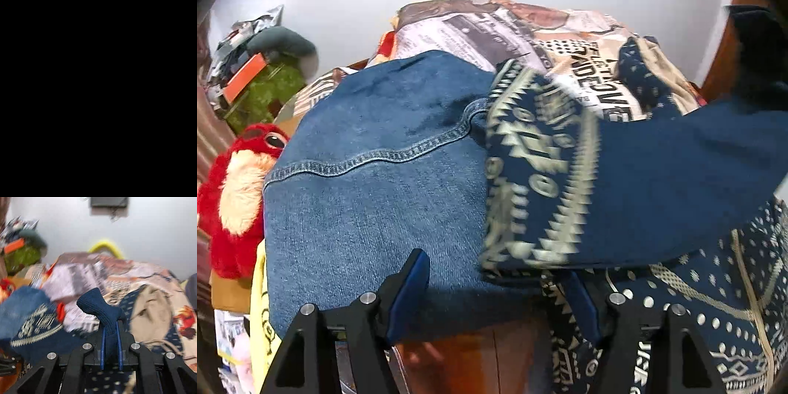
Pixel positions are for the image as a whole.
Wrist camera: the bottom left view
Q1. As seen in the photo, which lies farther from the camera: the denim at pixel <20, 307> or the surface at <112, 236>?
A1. The surface at <112, 236>

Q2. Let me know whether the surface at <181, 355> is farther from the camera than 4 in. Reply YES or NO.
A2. YES

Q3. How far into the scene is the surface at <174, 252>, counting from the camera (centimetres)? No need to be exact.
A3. 103 cm

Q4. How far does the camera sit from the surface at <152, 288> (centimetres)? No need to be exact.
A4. 39 cm

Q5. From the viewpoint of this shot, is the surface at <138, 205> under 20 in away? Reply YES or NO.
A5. NO

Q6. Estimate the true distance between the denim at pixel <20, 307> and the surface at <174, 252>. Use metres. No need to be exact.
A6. 1.45 m

